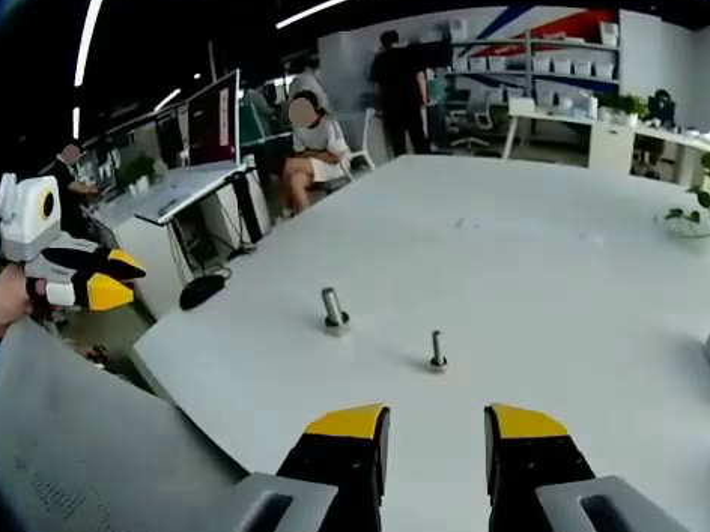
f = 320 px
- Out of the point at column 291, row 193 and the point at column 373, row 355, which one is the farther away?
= point at column 291, row 193
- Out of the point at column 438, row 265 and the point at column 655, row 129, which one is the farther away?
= point at column 655, row 129
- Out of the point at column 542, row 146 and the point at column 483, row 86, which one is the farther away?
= point at column 483, row 86
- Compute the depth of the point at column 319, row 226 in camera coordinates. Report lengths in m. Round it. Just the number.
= 0.8
